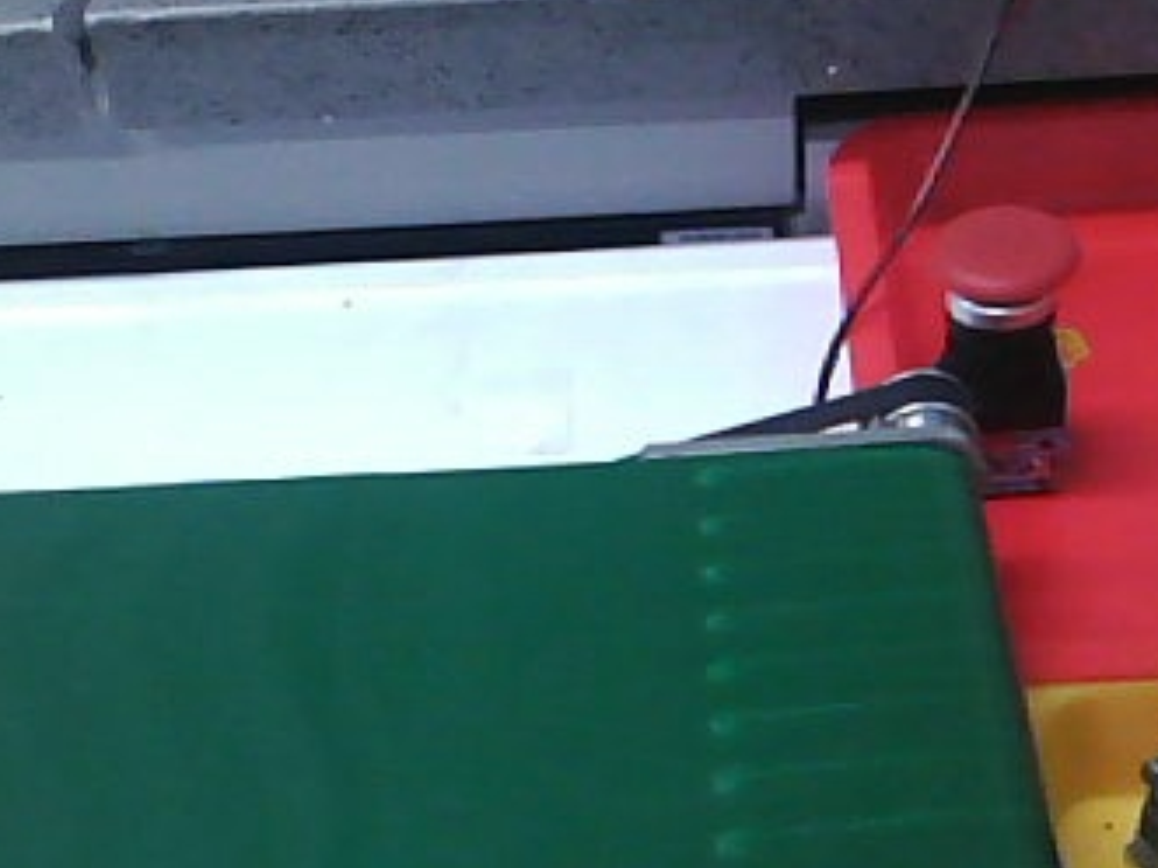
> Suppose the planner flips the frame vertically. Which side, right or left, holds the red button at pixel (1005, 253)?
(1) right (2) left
(1)
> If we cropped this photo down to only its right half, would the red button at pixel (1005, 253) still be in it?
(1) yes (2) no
(1)
